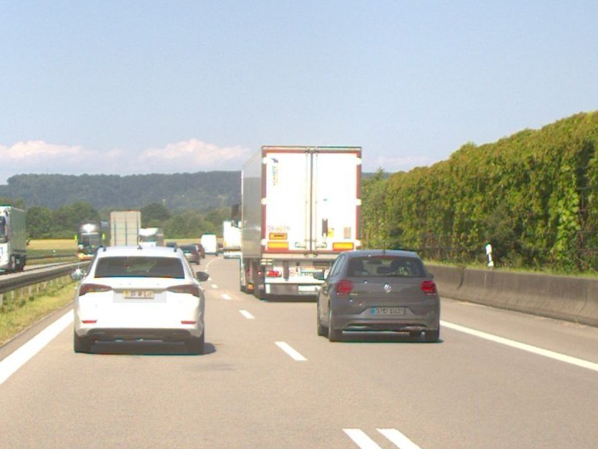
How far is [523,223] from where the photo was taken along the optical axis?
2730 inches

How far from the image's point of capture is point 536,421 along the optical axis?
20.2m

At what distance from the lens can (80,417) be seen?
20122mm

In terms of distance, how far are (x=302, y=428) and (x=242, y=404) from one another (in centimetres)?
247

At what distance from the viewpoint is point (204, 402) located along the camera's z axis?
22477mm

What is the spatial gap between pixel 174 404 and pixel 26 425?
2707mm

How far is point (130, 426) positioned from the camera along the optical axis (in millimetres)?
19305

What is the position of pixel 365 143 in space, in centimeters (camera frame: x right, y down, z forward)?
(169, -205, 6287)

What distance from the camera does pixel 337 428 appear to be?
19.3 metres

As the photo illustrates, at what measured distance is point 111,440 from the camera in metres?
17.9

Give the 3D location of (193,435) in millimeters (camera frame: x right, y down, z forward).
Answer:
(-800, 1593, 18587)

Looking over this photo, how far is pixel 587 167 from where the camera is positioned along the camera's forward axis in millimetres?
60342

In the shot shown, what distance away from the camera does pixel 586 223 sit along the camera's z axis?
201 feet

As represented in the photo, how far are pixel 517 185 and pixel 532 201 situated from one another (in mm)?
2632

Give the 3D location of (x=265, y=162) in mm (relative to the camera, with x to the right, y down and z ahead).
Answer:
(-1049, -1916, 76373)
